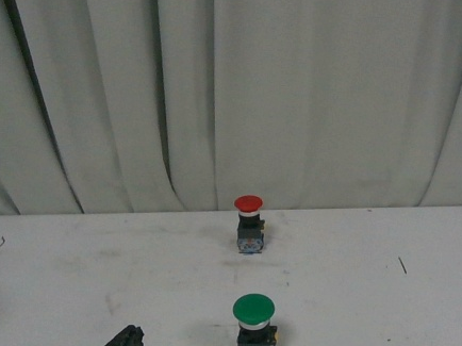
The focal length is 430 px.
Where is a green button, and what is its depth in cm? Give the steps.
Pixel: (253, 309)
Edges: (233, 309), (274, 309)
Apparent span = 274 - 233 = 41 px
Physical span ≈ 3.6 cm
Distance = focal length × physical span / apparent span = 430 × 3.6 / 41 = 37.8 cm
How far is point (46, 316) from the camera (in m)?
0.491
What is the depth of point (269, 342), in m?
0.389
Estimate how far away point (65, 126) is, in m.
0.595
